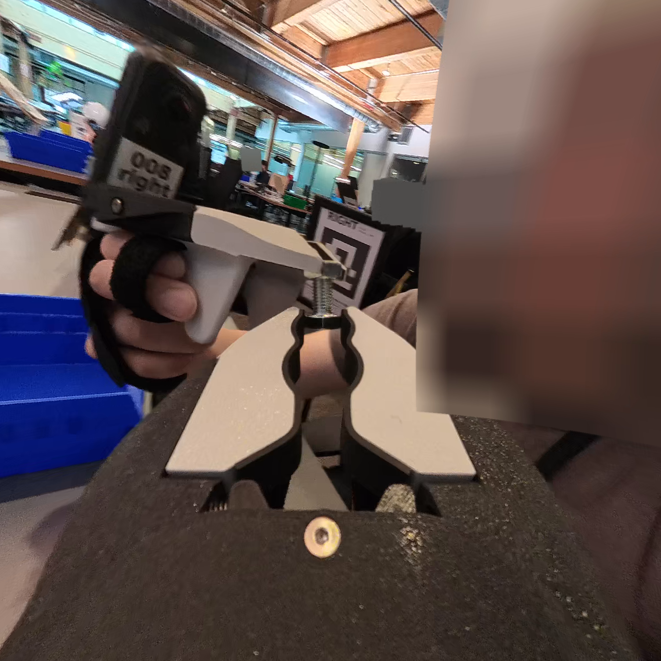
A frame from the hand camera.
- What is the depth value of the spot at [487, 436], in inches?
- I'd estimate 2.9 inches.
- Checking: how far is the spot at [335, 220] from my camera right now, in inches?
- Around 30.3 inches.
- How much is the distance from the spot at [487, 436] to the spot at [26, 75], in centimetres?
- My estimate is 774.3 centimetres.
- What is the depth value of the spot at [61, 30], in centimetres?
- The depth is 460.2 centimetres.
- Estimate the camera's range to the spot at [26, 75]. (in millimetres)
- Estimated at 4567 millimetres.
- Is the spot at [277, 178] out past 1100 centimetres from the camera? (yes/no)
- No.
